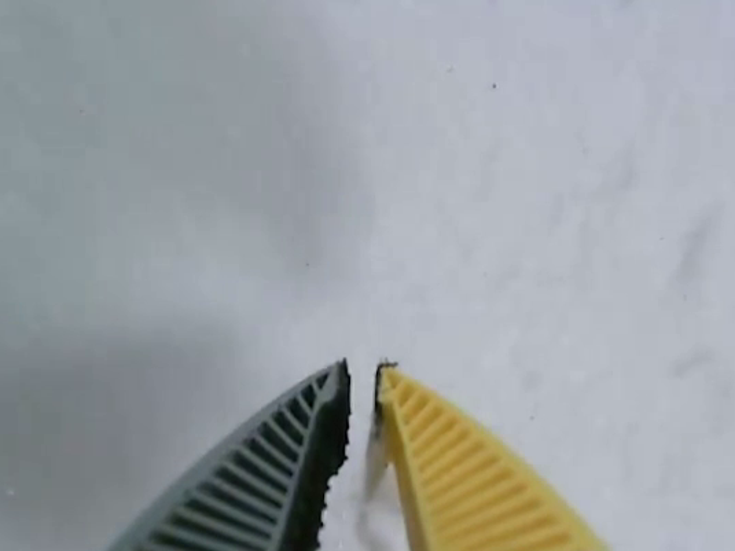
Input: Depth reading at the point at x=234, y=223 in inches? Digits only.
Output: 6.6
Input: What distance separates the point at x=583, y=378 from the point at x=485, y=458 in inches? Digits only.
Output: 2.8
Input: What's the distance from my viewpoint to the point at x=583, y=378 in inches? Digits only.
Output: 6.4
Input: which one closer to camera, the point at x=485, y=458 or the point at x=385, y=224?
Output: point at x=485, y=458
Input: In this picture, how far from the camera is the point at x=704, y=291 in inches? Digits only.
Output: 6.2
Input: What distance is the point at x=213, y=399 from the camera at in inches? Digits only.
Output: 6.8
